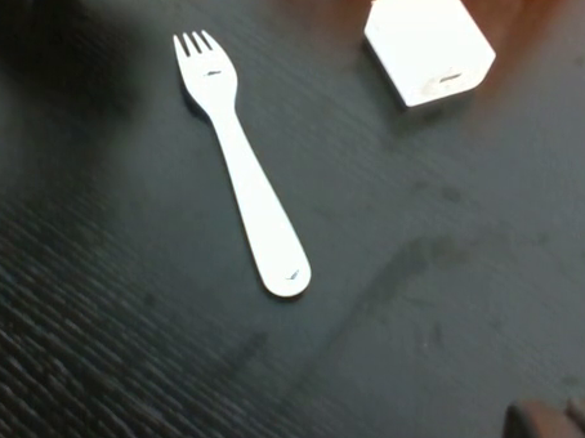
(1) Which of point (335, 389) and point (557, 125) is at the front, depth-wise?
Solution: point (335, 389)
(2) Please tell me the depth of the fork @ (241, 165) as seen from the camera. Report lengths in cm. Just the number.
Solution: 37.7
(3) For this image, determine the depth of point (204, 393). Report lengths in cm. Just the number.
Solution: 32.4
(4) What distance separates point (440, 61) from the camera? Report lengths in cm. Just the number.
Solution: 39.7
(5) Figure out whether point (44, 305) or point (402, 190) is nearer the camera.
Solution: point (44, 305)
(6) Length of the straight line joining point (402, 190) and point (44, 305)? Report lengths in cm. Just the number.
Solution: 17.8
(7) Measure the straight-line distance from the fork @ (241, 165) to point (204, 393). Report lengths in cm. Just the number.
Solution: 11.3
